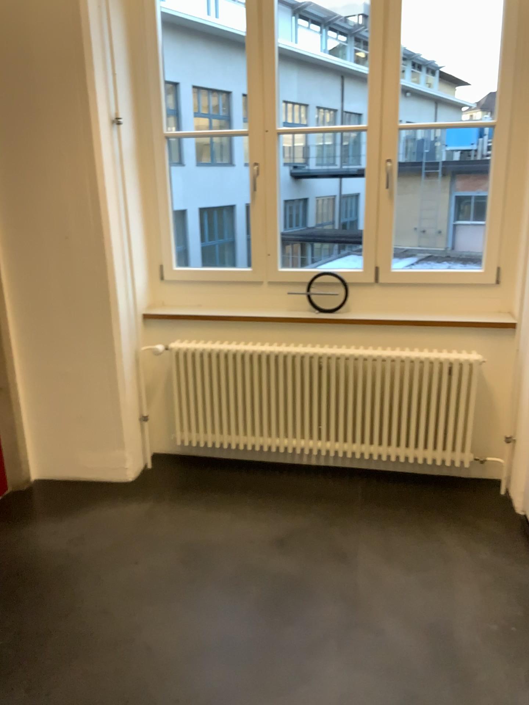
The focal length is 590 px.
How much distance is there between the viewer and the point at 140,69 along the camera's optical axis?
3.11 metres

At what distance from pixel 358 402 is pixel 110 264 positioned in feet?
4.78

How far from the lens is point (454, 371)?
9.81 ft

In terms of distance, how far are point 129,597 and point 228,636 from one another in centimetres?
46

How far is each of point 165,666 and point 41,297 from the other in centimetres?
184

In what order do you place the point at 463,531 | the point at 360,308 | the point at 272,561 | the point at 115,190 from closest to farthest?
the point at 272,561 → the point at 463,531 → the point at 115,190 → the point at 360,308

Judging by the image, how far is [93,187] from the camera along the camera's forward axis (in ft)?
9.29

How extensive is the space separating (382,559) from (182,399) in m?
1.37

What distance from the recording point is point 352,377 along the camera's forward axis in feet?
10.1

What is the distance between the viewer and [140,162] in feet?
10.5

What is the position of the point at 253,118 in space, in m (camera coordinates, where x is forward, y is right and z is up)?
(3.04, -0.05, 1.16)

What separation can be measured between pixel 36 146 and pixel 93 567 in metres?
1.94

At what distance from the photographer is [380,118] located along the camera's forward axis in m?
2.97

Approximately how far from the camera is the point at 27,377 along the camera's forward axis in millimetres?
3117

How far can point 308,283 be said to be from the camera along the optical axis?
129 inches

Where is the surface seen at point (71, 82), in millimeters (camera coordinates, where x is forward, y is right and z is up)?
(2699, -876, 1198)

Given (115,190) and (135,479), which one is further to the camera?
(135,479)

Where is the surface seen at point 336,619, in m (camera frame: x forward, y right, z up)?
(2.22, 0.27, -1.03)

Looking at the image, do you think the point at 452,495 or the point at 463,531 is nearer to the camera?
the point at 463,531

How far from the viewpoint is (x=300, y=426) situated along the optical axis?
10.6ft

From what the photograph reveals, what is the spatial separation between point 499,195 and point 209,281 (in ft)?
5.29

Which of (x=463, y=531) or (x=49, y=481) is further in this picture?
(x=49, y=481)

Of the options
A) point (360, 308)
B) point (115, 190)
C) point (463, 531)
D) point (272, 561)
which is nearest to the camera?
point (272, 561)
